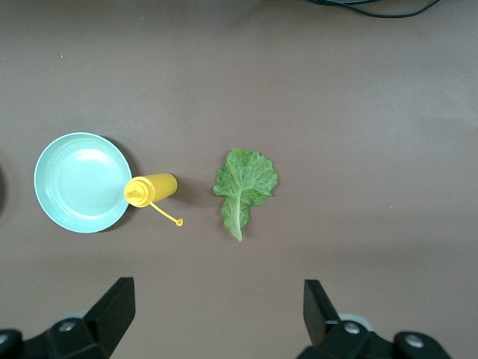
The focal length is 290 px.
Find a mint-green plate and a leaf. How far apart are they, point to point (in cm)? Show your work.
Mint-green plate: pixel (82, 171), depth ~ 58.4 cm
Leaf: pixel (246, 179), depth ~ 55.3 cm
Difference across the image ~ 33.4 cm
Depth difference = 58.4 - 55.3 = 3.1 cm
Distance = sqrt(difference across the image**2 + depth difference**2) = sqrt(33.4**2 + 3.1**2) = 33.5 cm
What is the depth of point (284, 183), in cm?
56.8
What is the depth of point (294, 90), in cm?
55.1
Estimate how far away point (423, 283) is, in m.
0.567
